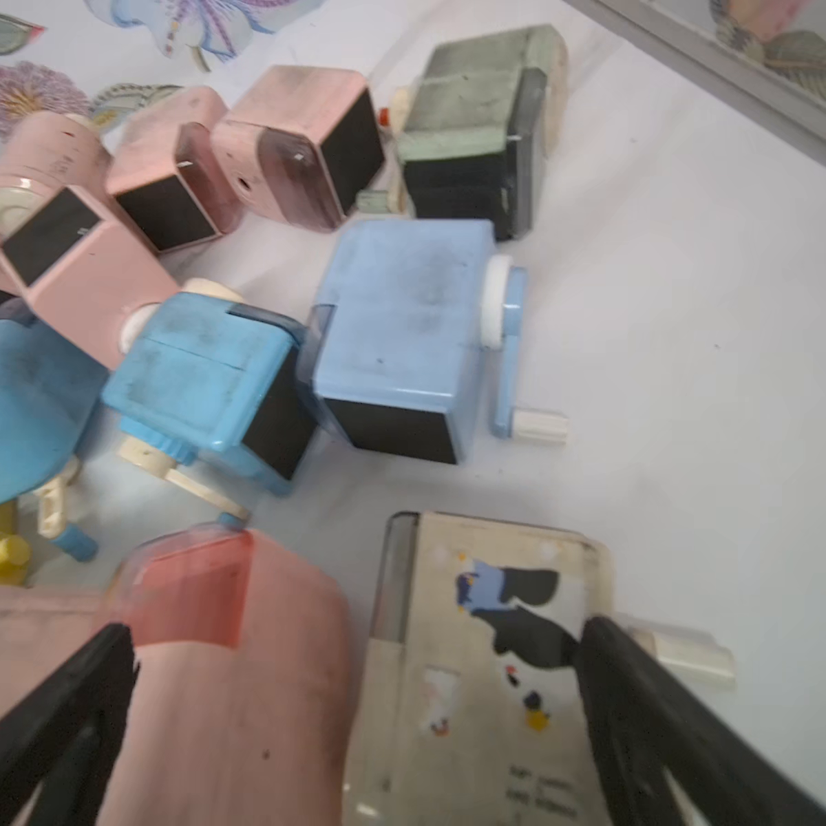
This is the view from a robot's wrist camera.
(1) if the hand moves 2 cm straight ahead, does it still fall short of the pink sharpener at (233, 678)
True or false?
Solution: False
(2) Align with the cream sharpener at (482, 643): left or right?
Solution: right
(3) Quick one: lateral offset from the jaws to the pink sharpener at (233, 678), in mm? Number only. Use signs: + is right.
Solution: -29
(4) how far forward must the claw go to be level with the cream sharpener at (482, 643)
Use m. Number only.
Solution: 0.02
